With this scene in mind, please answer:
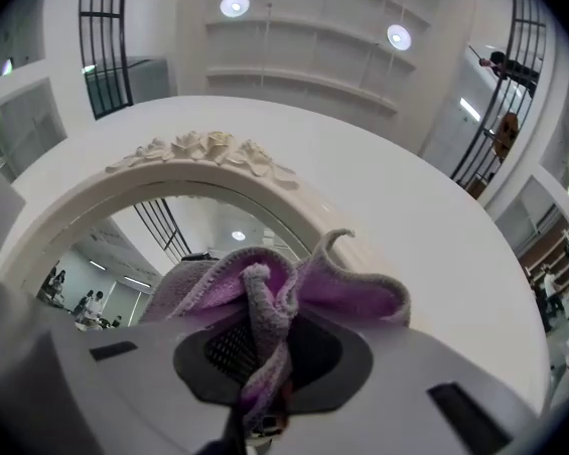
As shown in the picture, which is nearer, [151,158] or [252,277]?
[252,277]

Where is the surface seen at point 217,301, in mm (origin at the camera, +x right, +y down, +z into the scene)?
(-40, 45, 82)

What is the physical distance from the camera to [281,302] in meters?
0.084

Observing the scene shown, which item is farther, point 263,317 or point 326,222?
point 326,222

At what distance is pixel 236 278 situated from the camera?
3.45 inches

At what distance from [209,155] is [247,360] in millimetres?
236

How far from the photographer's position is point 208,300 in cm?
7.8

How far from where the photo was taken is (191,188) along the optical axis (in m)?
0.213

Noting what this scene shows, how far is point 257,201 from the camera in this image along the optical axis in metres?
0.193

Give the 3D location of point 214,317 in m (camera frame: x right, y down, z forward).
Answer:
(-0.038, 0.049, 0.070)

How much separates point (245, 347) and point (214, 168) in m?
0.205

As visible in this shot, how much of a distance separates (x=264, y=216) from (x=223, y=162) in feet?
0.310

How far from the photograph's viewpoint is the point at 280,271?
0.095m

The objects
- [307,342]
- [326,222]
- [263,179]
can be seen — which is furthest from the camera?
[263,179]

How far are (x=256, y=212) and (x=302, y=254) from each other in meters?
0.085

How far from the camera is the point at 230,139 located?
0.200 meters

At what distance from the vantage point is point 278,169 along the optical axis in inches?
7.21

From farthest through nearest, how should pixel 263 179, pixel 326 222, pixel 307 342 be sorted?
pixel 263 179
pixel 326 222
pixel 307 342

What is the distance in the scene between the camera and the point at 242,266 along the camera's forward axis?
0.290 feet

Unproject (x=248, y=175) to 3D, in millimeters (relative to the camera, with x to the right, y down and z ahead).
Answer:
(-44, -64, 179)

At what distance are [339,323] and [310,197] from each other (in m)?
0.123

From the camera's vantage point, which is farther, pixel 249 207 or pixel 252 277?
pixel 249 207

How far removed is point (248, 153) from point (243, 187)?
4.9 centimetres
